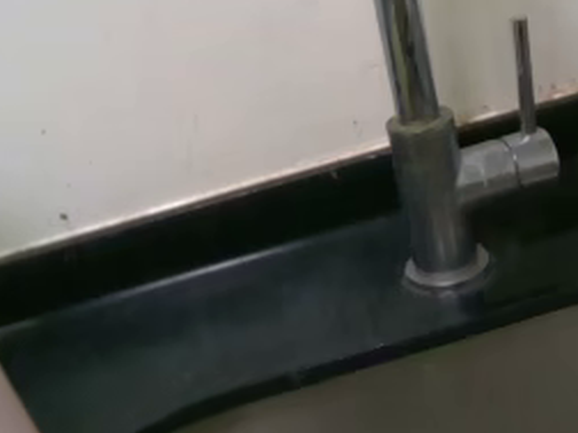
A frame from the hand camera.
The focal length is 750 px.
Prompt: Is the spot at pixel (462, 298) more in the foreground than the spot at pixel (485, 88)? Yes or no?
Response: yes

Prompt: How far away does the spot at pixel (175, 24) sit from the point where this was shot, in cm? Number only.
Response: 48.1

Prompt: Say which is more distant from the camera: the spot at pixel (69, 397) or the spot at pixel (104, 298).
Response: spot at pixel (104, 298)

